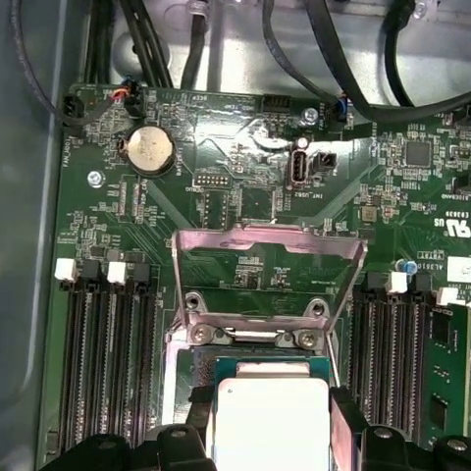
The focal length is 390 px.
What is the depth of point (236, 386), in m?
0.146
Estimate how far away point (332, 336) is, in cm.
17.3
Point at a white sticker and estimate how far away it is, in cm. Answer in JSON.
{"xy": [461, 267], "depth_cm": 17.9}
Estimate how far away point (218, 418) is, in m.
0.145
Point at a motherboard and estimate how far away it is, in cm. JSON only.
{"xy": [445, 338], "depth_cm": 15.7}
